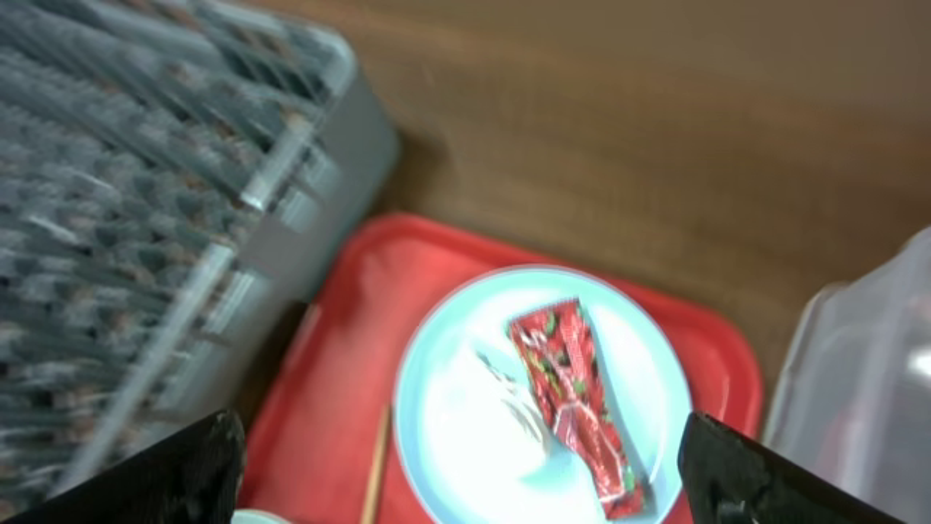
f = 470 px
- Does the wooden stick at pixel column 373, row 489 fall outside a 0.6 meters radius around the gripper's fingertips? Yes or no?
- no
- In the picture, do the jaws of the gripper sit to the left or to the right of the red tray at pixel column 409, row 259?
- right
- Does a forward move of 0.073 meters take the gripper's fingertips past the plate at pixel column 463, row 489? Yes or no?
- no
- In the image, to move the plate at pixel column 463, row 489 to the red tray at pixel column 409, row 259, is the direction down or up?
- up
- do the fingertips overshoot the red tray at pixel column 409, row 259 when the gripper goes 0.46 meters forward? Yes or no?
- yes
